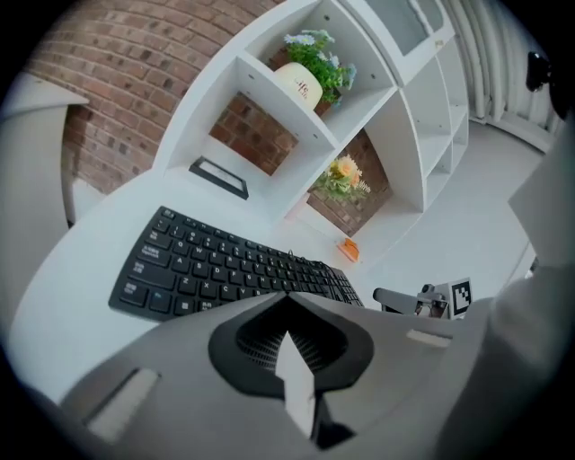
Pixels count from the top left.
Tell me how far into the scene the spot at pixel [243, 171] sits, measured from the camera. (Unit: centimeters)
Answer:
about 44.2 centimeters
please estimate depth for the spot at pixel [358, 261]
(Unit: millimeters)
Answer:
about 768 millimeters
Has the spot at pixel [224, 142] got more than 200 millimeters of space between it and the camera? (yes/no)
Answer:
yes
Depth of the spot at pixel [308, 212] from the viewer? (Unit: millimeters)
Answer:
about 652 millimeters
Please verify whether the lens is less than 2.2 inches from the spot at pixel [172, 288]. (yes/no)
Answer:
no
